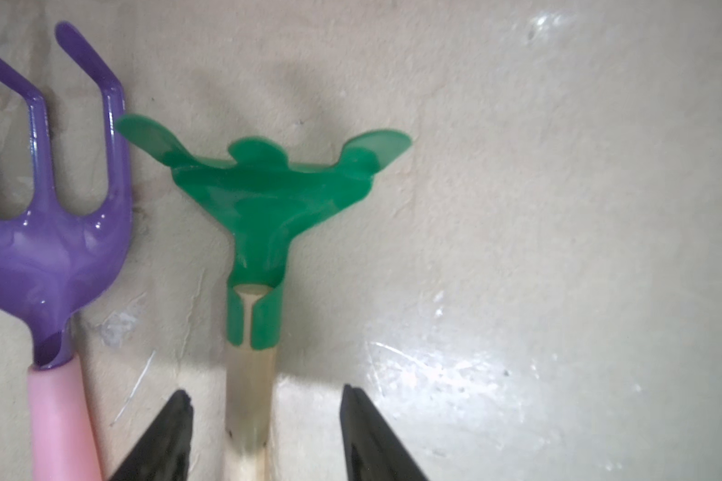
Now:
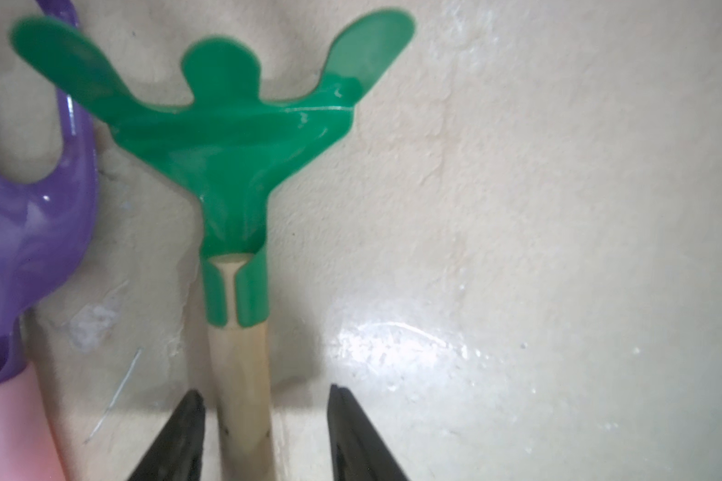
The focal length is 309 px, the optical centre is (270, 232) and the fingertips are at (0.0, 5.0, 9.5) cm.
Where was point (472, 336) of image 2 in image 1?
[452, 360]
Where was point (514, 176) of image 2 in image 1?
[486, 210]
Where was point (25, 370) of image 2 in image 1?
[72, 360]
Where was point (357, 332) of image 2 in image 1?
[338, 349]
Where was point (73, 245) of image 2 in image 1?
[112, 263]
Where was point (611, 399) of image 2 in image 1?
[611, 438]
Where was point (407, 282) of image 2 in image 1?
[384, 305]
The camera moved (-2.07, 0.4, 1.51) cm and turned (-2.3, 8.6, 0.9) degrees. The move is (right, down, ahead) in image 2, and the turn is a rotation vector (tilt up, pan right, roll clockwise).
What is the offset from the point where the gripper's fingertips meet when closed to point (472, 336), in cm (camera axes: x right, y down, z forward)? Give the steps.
Match in image 1: (452, 360)
Lens distortion: small
Without the rotation = (452, 360) rotated by (2.3, -8.6, -0.9) degrees = (394, 335)
Shift in x = 394 - 472 = -78 px
Pixels from centre = 394 - 270 = 124 px
Depth = (focal length × move right - pixels from centre × move ahead) / shift = (309 × (-2.07) - 124 × 1.51) / (-78) = (-639.63 - 187.24) / (-78) = -826.87 / (-78) = 10.6 cm
Right of the camera ≈ 7.0 cm
Down from the camera ≈ 3.4 cm
Offset = (right, down, depth) - fingertips = (7.0, 3.4, 10.6) - (0.0, 5.0, 9.5) = (7.0, -1.6, 1.1) cm
Would the fingertips close on that exact spot? no
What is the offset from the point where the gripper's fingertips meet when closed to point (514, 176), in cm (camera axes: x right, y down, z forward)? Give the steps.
Match in image 1: (486, 210)
Lens distortion: small
Without the rotation = (486, 210) rotated by (2.3, -8.6, -0.9) degrees = (423, 197)
Shift in x = 423 - 514 = -91 px
Pixels from centre = 423 - 270 = 153 px
Depth = (focal length × move right - pixels from centre × move ahead) / shift = (309 × (-2.07) - 153 × 1.51) / (-91) = (-639.63 - 231.03) / (-91) = -870.66 / (-91) = 9.6 cm
Right of the camera = (x - centre x) × depth / focal length = (514 - 270) × 9.6 / 309 = 7.6 cm
Down from the camera = (y - centre y) × depth / focal length = (176 - 232) × 9.6 / 309 = -1.7 cm
Offset = (right, down, depth) - fingertips = (7.6, -1.7, 9.6) - (0.0, 5.0, 9.5) = (7.6, -6.7, 0.1) cm
Would the fingertips close on that exact spot? no
